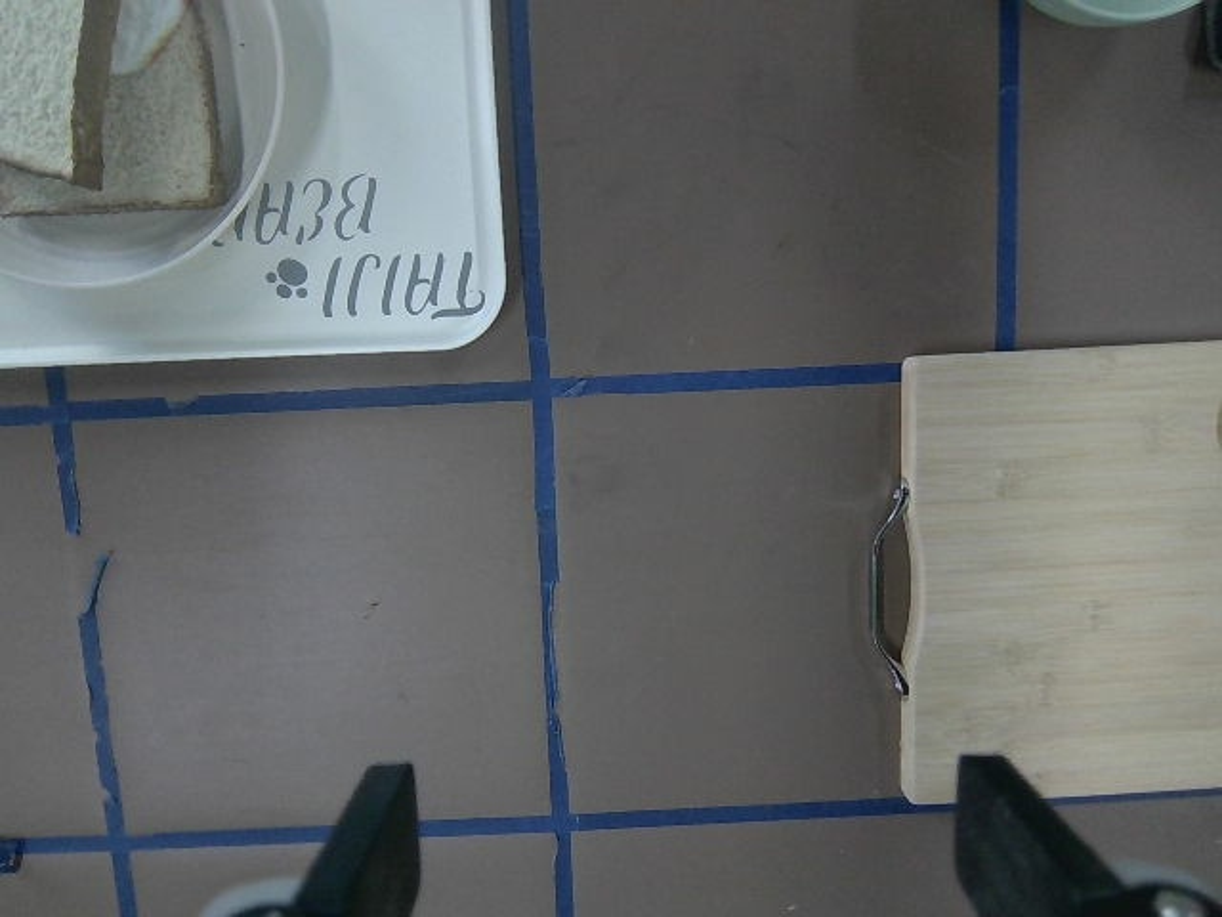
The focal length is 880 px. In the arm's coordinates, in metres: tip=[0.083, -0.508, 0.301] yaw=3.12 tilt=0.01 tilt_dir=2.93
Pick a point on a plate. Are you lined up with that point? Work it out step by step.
Plate: at (100, 249)
Spot straight below the gripper: (636, 515)
Offset right in the image ≈ -0.264 m
Offset up in the image ≈ 0.141 m
Image right, in the arm's axes = (cos(yaw), sin(yaw)) = (cos(3.12), sin(3.12)) = (-1.000, 0.022)
Image up, in the arm's axes = (-sin(yaw), cos(yaw)) = (-0.022, -1.000)
Move = offset right · image right + offset up · image up = -0.264 · (-1.000, 0.022) + 0.141 · (-0.022, -1.000) = (0.261, -0.147) m
Goal = tip + move = (0.083, -0.508) + (0.261, -0.147) = (0.344, -0.655) m
Length of the move = √(0.261² + (-0.147)²) = 0.300 m
Lined up (within 0.02 m)? 0.300 ≥ 0.02, so no
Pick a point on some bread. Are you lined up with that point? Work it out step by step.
Bread: at (58, 42)
Spot straight below the gripper: (636, 515)
Offset right in the image ≈ -0.245 m
Offset up in the image ≈ 0.221 m
Image right, in the arm's axes = (cos(yaw), sin(yaw)) = (cos(3.12), sin(3.12)) = (-1.000, 0.022)
Image up, in the arm's axes = (-sin(yaw), cos(yaw)) = (-0.022, -1.000)
Move = offset right · image right + offset up · image up = -0.245 · (-1.000, 0.022) + 0.221 · (-0.022, -1.000) = (0.240, -0.226) m
Goal = tip + move = (0.083, -0.508) + (0.240, -0.226) = (0.323, -0.734) m
Length of the move = √(0.240² + (-0.226)²) = 0.330 m
Lined up (within 0.02 m)? 0.330 ≥ 0.02, so no
